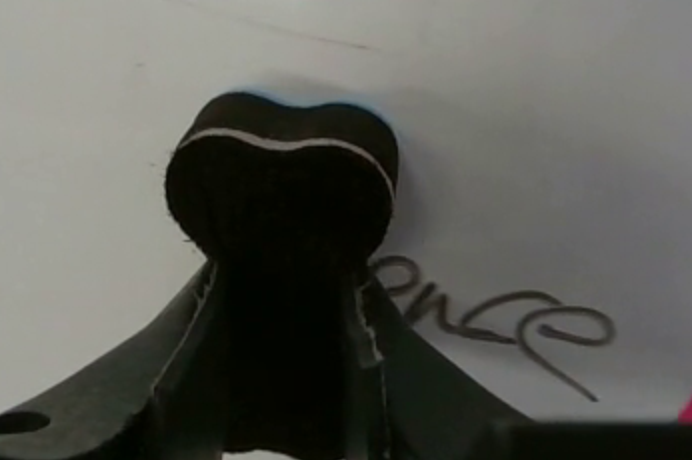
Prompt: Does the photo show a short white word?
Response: No

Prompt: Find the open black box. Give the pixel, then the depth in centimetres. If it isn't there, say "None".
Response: None

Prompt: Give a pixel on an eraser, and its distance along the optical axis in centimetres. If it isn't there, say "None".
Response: (279, 169), 13.1 centimetres

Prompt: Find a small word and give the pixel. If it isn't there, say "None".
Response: (487, 321)

